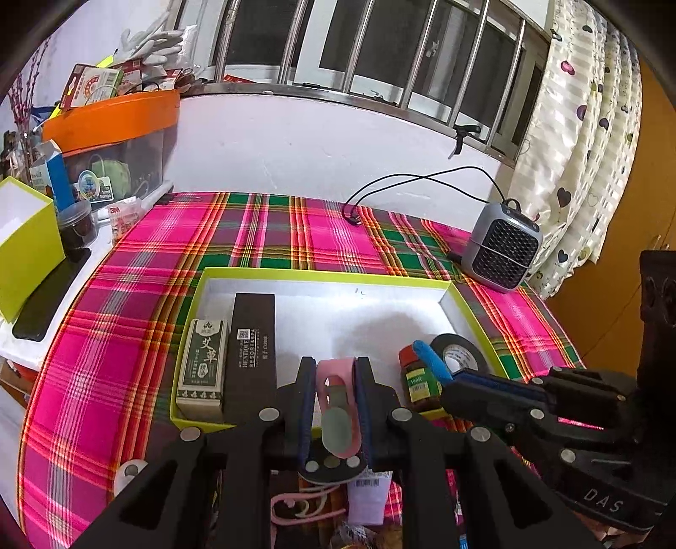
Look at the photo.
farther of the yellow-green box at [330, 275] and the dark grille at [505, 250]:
the dark grille
